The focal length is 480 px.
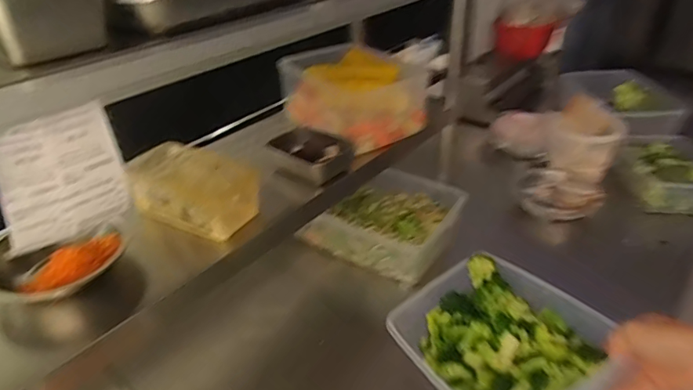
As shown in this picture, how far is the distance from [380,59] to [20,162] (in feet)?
2.082

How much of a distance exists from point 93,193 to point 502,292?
0.568 metres

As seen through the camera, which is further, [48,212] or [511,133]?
[511,133]

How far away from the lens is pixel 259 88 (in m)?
1.067

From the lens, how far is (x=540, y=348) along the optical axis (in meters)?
0.613

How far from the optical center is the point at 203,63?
0.520 meters

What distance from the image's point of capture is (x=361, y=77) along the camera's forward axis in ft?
2.852

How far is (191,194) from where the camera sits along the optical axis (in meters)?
0.660

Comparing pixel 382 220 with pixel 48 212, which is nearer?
pixel 48 212

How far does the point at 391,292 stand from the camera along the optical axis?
42.22 inches

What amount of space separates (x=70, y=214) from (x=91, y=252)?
0.186m

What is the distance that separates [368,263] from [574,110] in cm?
69.8

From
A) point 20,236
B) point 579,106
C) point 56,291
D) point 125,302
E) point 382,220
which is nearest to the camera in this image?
point 20,236

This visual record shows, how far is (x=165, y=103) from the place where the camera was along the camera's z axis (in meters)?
1.076

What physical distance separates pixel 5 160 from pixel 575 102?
1254 mm

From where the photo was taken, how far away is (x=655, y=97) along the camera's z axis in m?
1.531

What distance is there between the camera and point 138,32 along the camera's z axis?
495 millimetres

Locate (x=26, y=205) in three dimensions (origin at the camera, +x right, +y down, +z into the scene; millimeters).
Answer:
(-276, 9, 416)

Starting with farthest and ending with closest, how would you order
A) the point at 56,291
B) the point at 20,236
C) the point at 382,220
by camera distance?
1. the point at 382,220
2. the point at 56,291
3. the point at 20,236

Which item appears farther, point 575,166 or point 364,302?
point 575,166

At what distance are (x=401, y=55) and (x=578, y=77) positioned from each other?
0.674 metres

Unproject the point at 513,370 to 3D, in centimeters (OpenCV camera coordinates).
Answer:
(21.0, 22.1, 60.7)

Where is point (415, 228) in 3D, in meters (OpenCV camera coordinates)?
(0.149, 0.072, 1.038)
